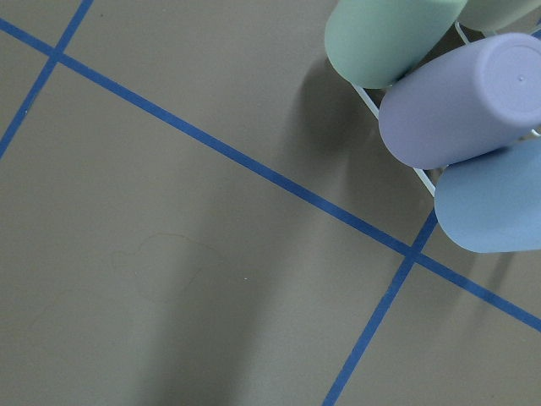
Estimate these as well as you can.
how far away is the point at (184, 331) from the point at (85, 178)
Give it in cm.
I get 17.8 cm.
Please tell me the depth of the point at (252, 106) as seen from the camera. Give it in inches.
It's about 14.8 in away.
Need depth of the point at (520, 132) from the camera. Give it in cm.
Close to 21.8 cm.
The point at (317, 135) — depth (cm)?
Looks like 37.2 cm.
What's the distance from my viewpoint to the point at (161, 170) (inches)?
14.9 in from the camera.
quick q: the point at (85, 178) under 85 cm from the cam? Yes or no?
yes
